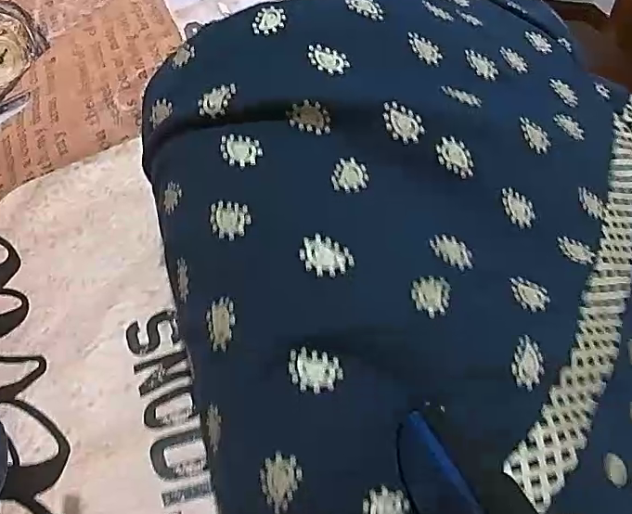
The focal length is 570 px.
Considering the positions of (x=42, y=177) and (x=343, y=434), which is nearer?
(x=343, y=434)

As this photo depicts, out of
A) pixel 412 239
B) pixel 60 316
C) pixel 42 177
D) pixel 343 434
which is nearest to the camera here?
pixel 343 434

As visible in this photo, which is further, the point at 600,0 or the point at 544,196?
the point at 600,0

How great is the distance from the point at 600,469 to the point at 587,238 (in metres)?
0.069

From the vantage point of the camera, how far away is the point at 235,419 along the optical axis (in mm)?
124

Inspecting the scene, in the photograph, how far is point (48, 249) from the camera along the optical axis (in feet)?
0.844

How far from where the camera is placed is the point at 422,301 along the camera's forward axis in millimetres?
128

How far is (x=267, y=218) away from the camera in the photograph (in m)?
0.136

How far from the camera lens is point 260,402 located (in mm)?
122

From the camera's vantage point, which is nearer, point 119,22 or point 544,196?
point 544,196

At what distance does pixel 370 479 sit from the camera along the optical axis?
10.9cm

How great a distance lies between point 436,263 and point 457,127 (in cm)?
4.2

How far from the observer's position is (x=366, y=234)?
0.440ft

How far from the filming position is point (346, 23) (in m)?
0.160

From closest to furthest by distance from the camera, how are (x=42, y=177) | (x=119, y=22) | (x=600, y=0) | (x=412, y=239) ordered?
(x=412, y=239) < (x=42, y=177) < (x=119, y=22) < (x=600, y=0)

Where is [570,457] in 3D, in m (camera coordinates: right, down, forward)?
(0.063, 0.047, 0.122)

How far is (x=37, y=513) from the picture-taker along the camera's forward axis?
16.6 centimetres

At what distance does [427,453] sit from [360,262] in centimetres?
4.8

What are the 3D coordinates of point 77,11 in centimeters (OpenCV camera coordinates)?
(-16.1, -17.6, 35.1)

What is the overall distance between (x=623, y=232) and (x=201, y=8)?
277 mm

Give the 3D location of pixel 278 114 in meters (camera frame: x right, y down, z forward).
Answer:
(-0.009, -0.037, 0.147)

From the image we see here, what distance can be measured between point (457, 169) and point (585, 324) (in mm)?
55
